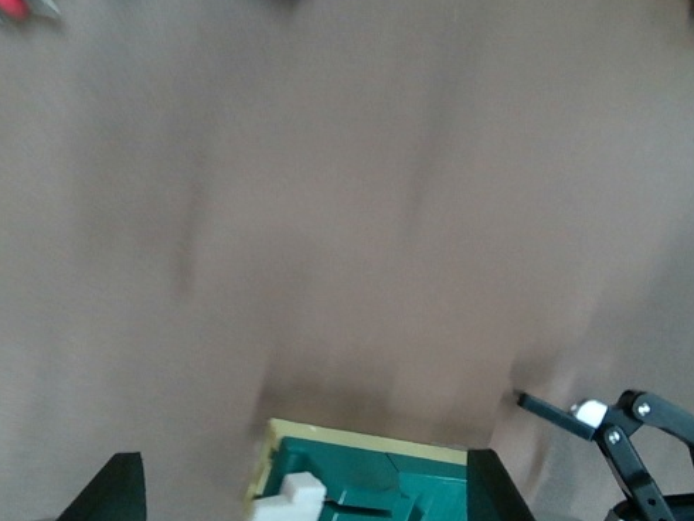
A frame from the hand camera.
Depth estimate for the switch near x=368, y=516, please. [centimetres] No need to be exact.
21cm
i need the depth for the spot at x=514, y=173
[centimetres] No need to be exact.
26cm
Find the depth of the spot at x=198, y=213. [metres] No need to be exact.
0.21m
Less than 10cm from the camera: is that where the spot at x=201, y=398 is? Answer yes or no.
no
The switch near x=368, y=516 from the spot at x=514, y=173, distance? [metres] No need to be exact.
0.17m
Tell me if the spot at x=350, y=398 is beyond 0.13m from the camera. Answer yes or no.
yes
